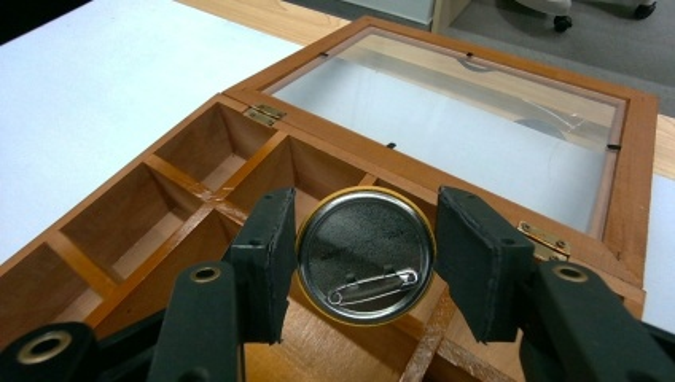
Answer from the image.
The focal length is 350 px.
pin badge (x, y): (363, 257)
